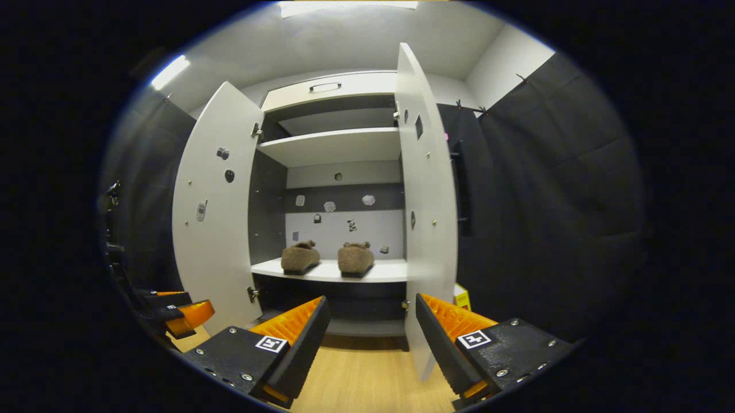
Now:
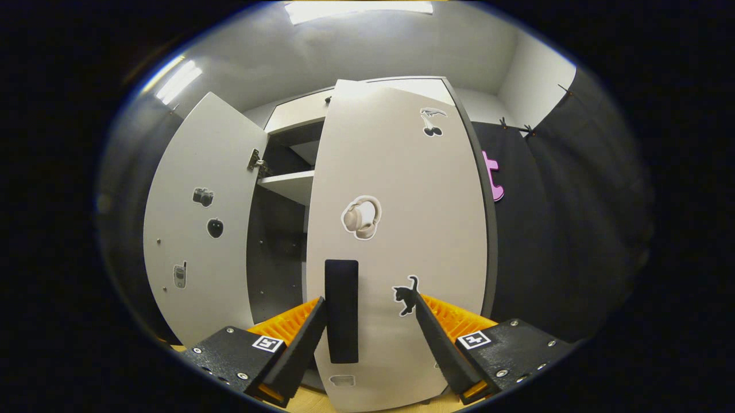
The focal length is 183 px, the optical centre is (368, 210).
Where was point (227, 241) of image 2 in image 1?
[236, 187]
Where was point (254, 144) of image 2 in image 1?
[255, 119]
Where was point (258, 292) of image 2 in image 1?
[253, 234]
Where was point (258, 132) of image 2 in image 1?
[257, 110]
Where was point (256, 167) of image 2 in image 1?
[257, 135]
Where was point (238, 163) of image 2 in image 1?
[245, 132]
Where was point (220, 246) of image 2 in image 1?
[232, 189]
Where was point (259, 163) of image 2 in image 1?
[259, 132]
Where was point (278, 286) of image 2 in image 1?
[268, 231]
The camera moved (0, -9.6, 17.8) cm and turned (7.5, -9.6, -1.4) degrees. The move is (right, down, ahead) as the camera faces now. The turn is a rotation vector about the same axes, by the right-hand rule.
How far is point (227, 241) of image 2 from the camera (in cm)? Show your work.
In image 1: (236, 187)
Lens distortion: too large to triangulate
Depth by eye ≈ 29.1 cm
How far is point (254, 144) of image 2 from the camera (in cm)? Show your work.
In image 1: (255, 119)
Lens distortion: too large to triangulate
Depth by eye ≈ 35.4 cm
